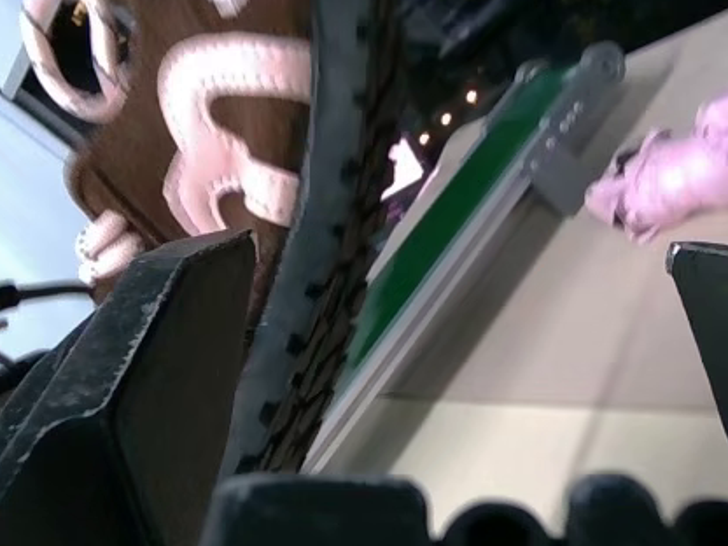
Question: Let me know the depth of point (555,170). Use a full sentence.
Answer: The image puts point (555,170) at a depth of 0.511 m.

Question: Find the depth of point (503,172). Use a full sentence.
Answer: From where the picture was taken, point (503,172) is about 0.494 m away.

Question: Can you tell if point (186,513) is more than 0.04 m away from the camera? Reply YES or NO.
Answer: YES

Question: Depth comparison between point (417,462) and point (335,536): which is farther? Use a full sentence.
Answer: Of the pair point (417,462) and point (335,536), the one farther out is point (417,462).

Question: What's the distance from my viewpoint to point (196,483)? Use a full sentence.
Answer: The camera sees point (196,483) at a depth of 0.078 m.

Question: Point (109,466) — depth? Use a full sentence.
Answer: Relative to the camera, point (109,466) sits at a depth of 0.064 m.

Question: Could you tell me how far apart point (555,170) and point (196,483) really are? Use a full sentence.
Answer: A straight line from point (555,170) to point (196,483) would be 0.474 m long.

